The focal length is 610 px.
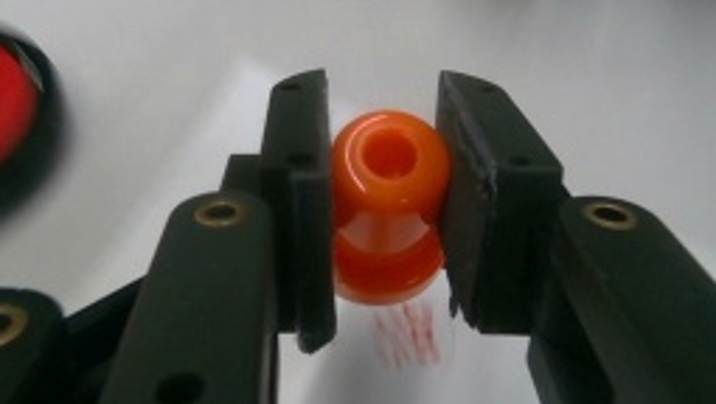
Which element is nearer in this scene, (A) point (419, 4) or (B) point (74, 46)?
(B) point (74, 46)

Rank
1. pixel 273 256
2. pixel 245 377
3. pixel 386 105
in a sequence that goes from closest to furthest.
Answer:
1. pixel 245 377
2. pixel 273 256
3. pixel 386 105

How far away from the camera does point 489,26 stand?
0.660 ft

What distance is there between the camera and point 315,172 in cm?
7.7

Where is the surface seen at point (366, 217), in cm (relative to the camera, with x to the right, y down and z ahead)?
(0.1, 0.2, 9.4)

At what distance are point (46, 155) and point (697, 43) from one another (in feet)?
0.678

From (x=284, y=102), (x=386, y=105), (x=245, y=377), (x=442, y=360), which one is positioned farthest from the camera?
(x=386, y=105)

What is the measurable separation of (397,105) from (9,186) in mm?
104

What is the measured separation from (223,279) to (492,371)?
0.298 feet

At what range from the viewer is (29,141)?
5.68 inches

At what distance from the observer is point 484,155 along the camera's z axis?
8.2 centimetres

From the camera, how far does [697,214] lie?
0.167 meters

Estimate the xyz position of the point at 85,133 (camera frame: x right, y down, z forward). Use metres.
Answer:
(-0.074, -0.019, 0.161)

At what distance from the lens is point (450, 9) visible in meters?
0.204

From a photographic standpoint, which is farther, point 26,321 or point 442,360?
point 442,360

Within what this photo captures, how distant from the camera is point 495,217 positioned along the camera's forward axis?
0.080 m

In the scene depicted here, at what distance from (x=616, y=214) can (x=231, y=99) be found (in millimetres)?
115

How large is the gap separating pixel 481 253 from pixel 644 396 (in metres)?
0.030

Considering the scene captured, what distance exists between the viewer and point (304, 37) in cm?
18.9

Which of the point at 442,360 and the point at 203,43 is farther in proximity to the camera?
the point at 203,43

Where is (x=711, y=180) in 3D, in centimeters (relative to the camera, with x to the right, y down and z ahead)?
(10.0, -0.6, 17.4)

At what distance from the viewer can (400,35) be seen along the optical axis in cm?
19.5
